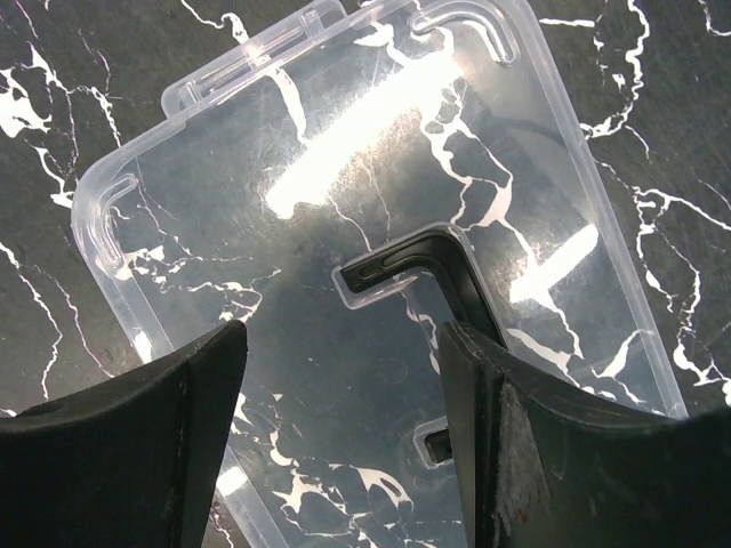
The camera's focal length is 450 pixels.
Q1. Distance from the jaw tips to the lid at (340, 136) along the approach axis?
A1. 59 millimeters along the approach axis.

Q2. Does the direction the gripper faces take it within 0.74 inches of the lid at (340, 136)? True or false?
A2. False

